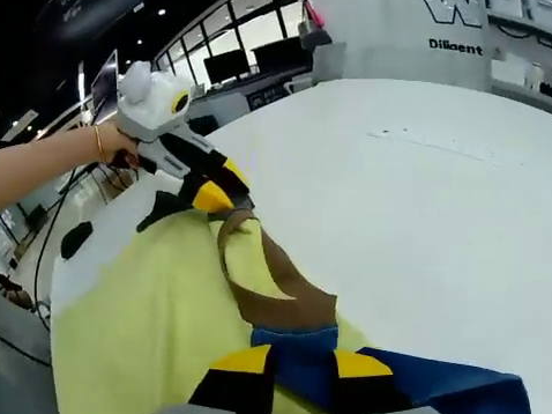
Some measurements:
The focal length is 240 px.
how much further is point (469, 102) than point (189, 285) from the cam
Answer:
Approximately 25.3 centimetres.
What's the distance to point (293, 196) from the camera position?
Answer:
Approximately 27.5 centimetres.
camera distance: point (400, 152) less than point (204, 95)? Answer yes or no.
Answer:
Yes.
